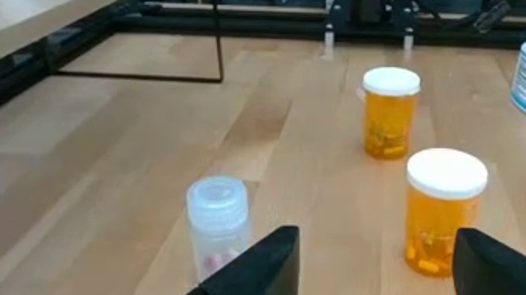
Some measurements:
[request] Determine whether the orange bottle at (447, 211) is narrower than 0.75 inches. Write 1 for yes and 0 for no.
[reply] 0
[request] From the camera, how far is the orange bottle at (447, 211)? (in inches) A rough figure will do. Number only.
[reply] 11
